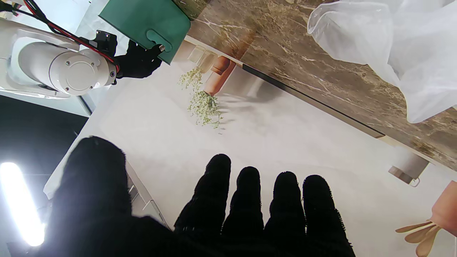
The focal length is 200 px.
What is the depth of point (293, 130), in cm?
60.4
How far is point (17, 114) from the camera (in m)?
2.35
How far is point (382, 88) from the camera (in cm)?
27.7
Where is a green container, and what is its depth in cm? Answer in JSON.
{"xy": [151, 20], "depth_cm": 50.3}
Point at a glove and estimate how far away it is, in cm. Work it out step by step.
Pixel: (140, 61)
Edge pixels: (138, 45), (138, 77)
Apparent size = 77 - 45 = 32 px
Real size ≈ 8.2 cm
Depth = focal length · real size / apparent size = 200 · 8.2 / 32 = 51.2 cm
